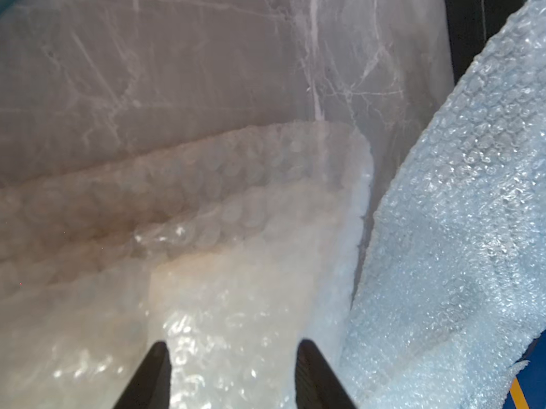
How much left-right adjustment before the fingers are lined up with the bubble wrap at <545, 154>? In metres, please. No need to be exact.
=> 0.20 right
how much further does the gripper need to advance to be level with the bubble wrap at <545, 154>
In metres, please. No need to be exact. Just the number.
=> 0.14
